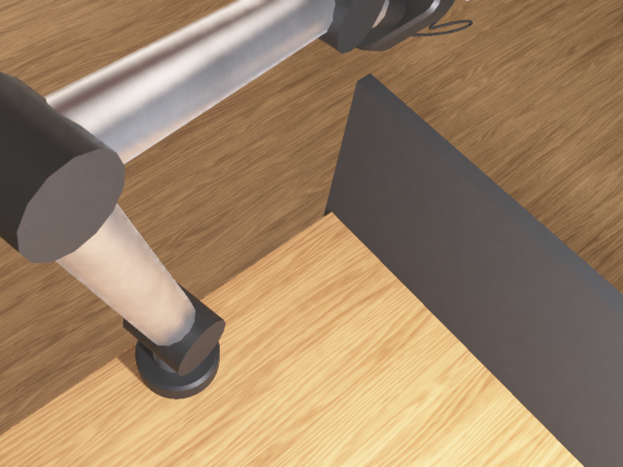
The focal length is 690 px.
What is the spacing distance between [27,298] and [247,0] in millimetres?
1507

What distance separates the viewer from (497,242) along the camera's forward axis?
70.1 cm

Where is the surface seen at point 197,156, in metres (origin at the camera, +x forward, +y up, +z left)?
(2.096, 0.238, 0.351)

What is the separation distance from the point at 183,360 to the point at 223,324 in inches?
2.48

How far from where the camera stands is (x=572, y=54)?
254.2 centimetres

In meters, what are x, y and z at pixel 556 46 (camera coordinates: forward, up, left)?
(2.554, 0.686, -0.900)

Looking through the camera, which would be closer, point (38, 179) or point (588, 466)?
point (38, 179)

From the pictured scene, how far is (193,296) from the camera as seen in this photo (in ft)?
2.339

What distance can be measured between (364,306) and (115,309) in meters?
0.393

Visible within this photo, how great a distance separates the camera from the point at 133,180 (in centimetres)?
202.1

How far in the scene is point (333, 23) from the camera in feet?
1.845

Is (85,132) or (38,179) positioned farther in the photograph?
(85,132)

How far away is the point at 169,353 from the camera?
26.72 inches

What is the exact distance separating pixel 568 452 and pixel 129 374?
514mm

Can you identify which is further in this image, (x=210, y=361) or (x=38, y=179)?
(x=210, y=361)

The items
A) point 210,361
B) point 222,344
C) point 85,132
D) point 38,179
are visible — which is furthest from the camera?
point 222,344

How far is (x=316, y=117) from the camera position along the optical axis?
223.6cm

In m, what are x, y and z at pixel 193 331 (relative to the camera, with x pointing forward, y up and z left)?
(0.675, -0.097, 0.117)

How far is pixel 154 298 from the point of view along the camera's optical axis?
55.1 centimetres

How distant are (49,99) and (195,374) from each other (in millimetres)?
451

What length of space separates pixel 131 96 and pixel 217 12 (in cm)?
12.2

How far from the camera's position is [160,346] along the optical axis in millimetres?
681

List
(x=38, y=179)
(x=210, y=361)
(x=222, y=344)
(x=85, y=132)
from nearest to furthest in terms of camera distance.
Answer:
(x=38, y=179) < (x=85, y=132) < (x=210, y=361) < (x=222, y=344)
